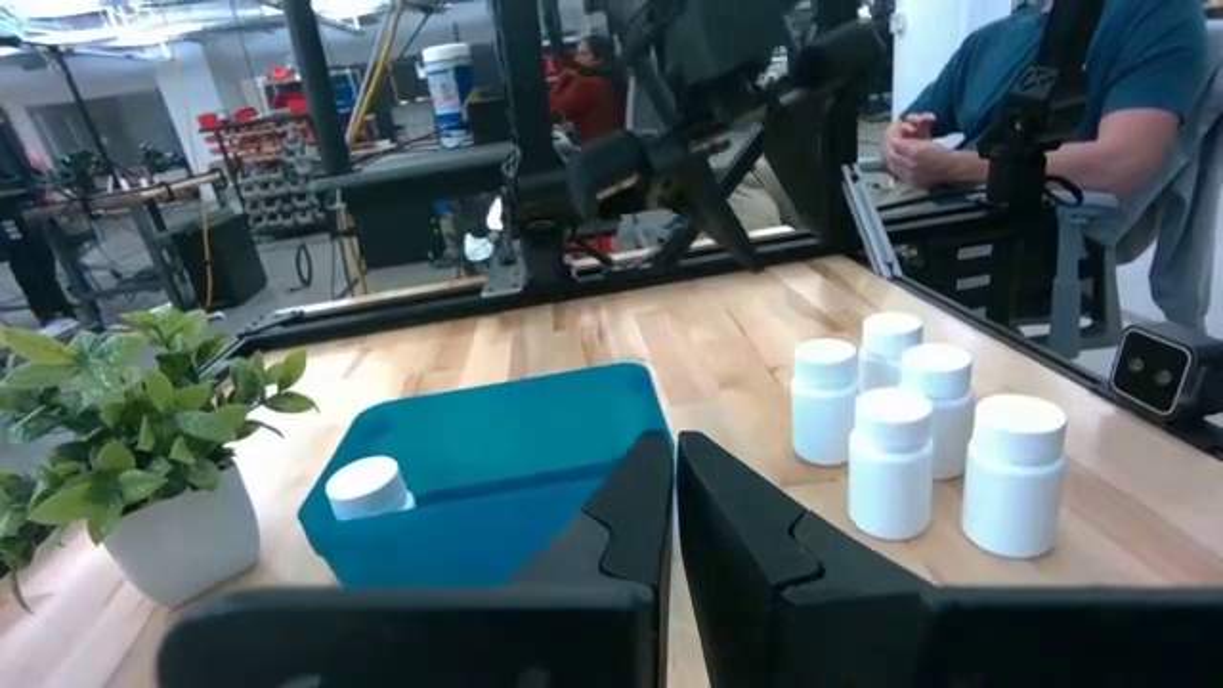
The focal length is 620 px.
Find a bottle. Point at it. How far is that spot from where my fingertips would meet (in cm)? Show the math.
Where the fingertips would meet: at (674, 458), depth ≈ 11.0 cm
Bottle: at (889, 438), depth ≈ 30.3 cm
Ahead = object depth - fingertip depth = 30.3 - 11.0 = 19.3 cm
Right of the fingertips ≈ 12.4 cm
Down from the fingertips ≈ 2.5 cm
Total distance = √(ahead² + right² + down²) = √(19.3² + 12.4² + 2.5²) = 23.1 cm
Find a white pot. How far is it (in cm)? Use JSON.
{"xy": [180, 545], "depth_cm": 33.6}
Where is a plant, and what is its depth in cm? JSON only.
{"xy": [155, 419], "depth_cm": 30.6}
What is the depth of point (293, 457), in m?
0.503
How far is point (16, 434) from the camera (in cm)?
29.7
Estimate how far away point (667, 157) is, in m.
0.336
